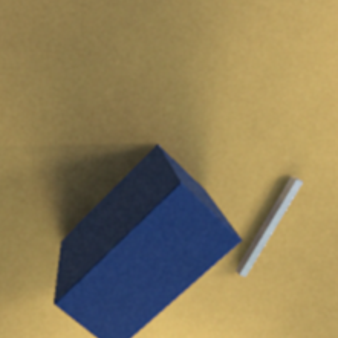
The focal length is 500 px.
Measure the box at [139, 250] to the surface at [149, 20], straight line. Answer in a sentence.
The segment joining the box at [139, 250] and the surface at [149, 20] has a length of 11.8 cm.
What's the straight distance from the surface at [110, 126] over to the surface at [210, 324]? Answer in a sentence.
distance from the surface at [110, 126] to the surface at [210, 324] is roughly 14.1 cm
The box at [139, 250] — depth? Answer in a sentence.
As far as I can tell, the box at [139, 250] is 21.3 cm from the camera.
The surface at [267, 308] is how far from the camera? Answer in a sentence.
The surface at [267, 308] sits 31.6 cm from the camera.
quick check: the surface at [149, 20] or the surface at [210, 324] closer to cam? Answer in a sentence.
In this photo, of the surface at [149, 20] and the surface at [210, 324], the one closer to the camera is the surface at [149, 20].
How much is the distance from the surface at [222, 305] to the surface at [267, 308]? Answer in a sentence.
The real-world distance between the surface at [222, 305] and the surface at [267, 308] is approximately 2.8 cm.
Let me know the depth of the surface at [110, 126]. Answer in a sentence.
The distance from the camera to the surface at [110, 126] comes out to 27.0 cm.
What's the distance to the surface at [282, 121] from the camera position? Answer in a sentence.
The distance from the camera to the surface at [282, 121] is 28.5 cm.
